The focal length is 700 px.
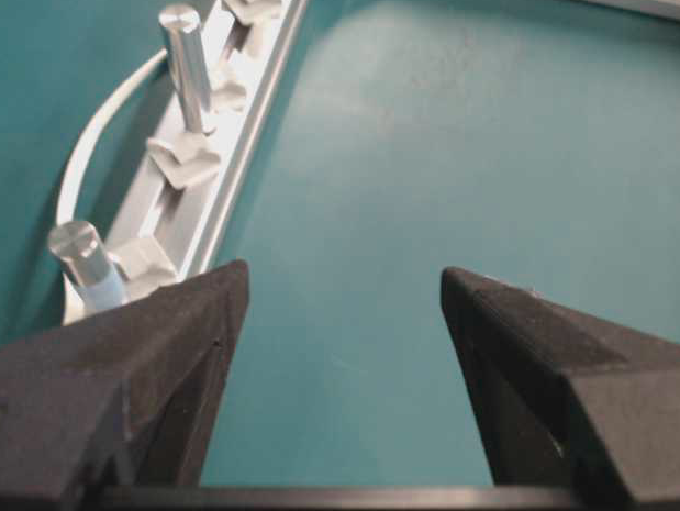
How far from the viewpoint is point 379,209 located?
0.273 metres

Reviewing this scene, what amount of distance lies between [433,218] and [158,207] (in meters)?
0.104

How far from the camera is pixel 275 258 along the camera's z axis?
0.261 metres

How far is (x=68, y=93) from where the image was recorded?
0.291m

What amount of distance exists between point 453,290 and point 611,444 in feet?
0.241

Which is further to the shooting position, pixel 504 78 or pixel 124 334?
pixel 504 78

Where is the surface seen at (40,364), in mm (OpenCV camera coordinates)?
(-43, 16, 100)

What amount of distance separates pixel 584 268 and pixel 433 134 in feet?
0.265

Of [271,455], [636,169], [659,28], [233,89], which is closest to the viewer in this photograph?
[271,455]

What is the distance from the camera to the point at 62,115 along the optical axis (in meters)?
0.285

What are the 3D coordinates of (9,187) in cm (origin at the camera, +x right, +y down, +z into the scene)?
(-12.8, -2.6, 26.9)

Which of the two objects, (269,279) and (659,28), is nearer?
(269,279)

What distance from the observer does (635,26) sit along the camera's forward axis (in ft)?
1.060

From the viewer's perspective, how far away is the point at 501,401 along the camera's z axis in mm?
133

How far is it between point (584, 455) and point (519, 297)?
4.6cm

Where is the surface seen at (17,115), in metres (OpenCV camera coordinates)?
(-0.133, -0.057, 0.284)

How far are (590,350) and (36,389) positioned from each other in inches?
3.03

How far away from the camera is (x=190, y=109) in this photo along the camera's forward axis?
0.767 feet

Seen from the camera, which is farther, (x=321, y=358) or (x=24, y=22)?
(x=24, y=22)

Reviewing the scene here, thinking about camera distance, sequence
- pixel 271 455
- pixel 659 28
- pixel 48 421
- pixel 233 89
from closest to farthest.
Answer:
pixel 48 421
pixel 271 455
pixel 233 89
pixel 659 28

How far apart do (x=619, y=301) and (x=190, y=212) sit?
0.158 metres

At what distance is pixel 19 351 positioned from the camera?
10.6 centimetres

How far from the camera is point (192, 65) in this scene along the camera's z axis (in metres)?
0.219
